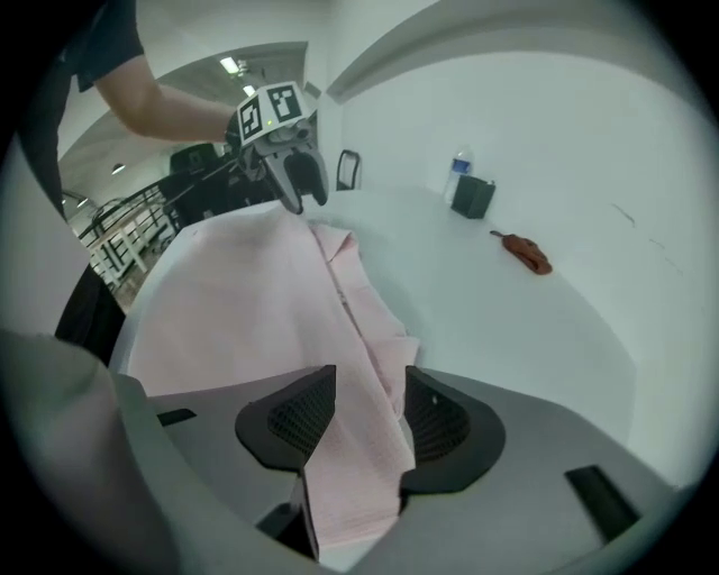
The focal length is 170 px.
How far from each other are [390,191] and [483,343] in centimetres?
61.3

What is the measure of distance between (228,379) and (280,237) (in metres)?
0.27

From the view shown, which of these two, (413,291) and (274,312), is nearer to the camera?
(274,312)

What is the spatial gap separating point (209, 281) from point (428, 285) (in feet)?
1.22

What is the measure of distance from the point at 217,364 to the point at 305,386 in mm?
165

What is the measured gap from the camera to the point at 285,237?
31.3 centimetres

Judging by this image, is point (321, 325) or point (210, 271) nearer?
point (321, 325)

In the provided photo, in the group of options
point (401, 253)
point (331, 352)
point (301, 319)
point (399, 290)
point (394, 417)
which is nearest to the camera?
point (394, 417)

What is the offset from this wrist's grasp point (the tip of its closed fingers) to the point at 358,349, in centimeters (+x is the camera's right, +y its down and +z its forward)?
(0.0, 1.4, 6.2)

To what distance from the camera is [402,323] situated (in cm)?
19.6

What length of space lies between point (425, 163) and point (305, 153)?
25.47 inches

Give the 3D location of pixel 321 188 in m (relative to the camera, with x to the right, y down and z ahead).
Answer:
(-0.077, -0.170, 0.268)

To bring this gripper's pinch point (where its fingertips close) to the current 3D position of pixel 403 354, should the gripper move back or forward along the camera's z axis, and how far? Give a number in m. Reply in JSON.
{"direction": "forward", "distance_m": 0.059}

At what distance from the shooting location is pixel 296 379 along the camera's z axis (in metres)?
0.08

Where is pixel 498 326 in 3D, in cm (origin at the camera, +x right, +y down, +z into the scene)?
(19.1, 5.9, 20.5)

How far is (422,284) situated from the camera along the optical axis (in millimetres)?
259

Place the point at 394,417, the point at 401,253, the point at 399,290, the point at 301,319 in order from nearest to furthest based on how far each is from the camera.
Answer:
1. the point at 394,417
2. the point at 301,319
3. the point at 399,290
4. the point at 401,253

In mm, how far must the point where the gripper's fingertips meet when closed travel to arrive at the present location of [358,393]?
57

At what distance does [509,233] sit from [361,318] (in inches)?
21.23

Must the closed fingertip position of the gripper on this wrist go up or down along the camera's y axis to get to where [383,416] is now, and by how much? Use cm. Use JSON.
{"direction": "down", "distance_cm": 6.1}

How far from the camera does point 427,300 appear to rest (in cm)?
23.7

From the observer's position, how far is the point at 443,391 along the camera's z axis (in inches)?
2.50

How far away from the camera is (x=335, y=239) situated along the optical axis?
0.988 ft

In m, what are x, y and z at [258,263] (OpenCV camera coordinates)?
(-0.188, -0.038, 0.268)

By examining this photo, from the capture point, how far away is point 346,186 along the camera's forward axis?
4.904ft

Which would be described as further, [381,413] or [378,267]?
[378,267]

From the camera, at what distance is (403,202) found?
51.8cm
